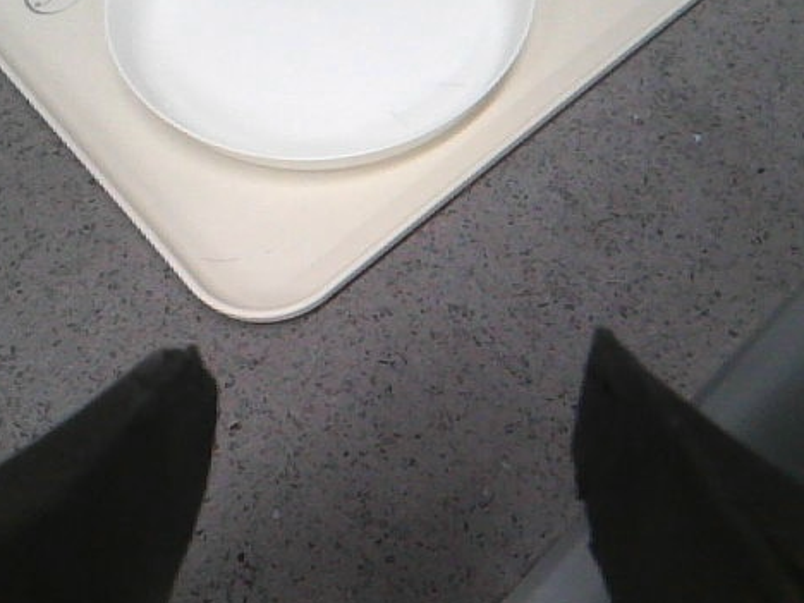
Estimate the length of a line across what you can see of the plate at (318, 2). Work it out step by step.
True size ≈ 18.3 cm
Edge pixels: (105, 6), (533, 6)
Size in pixels = 533 - 105 = 428 px
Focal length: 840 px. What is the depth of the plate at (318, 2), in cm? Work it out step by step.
Depth = focal length * true size / size in pixels = 840 * 18.3 / 428 = 35.9 cm
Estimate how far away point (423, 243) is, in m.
0.322
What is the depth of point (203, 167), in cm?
34.1
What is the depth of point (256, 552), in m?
0.268
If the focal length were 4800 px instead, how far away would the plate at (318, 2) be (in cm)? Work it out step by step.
Depth = focal length * true size / size in pixels = 4800 * 18.3 / 428 = 205.2 cm
